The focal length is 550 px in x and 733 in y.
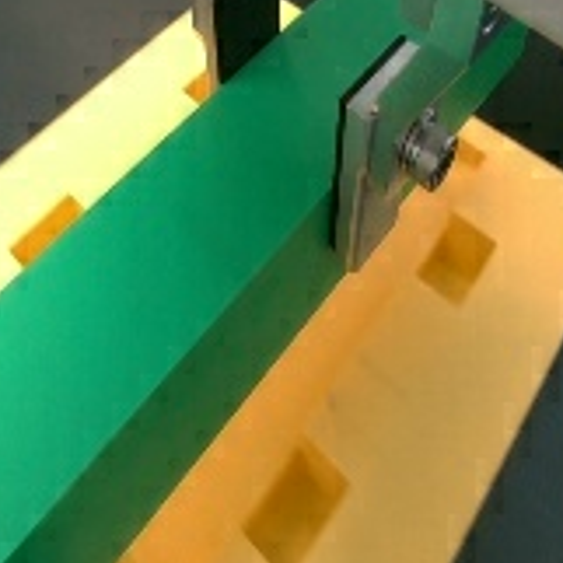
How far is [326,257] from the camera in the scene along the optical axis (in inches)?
5.30

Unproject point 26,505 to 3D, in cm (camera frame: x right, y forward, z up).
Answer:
(-4.3, 9.0, -2.8)

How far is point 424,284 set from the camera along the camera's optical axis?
0.716 feet

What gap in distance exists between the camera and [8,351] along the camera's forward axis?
10.2 centimetres

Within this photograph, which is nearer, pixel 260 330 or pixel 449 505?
pixel 260 330

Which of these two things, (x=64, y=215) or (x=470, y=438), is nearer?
(x=470, y=438)

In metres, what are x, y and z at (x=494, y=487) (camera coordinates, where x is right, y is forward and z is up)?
(0.092, 0.236, -0.067)

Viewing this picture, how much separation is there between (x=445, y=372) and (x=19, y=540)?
0.152 metres

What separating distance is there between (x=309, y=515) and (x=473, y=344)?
7.8 cm

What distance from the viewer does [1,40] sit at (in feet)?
1.276

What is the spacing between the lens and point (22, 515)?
89 mm

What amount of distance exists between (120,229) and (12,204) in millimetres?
155

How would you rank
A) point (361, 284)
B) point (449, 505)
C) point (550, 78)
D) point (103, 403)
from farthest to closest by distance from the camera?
point (550, 78)
point (361, 284)
point (449, 505)
point (103, 403)

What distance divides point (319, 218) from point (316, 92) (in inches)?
1.02

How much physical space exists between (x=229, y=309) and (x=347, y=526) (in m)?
0.091

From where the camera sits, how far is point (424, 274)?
0.793 ft

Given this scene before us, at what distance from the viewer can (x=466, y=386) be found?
0.646 feet

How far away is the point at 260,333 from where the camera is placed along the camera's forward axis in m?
0.124

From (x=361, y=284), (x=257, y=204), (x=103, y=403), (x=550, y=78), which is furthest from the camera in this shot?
(x=550, y=78)

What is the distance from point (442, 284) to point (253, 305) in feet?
0.476

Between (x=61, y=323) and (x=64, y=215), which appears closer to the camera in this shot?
(x=61, y=323)

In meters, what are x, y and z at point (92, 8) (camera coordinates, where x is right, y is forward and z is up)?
(-0.142, 0.406, 0.154)

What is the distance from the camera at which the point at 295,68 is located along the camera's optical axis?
5.40 inches
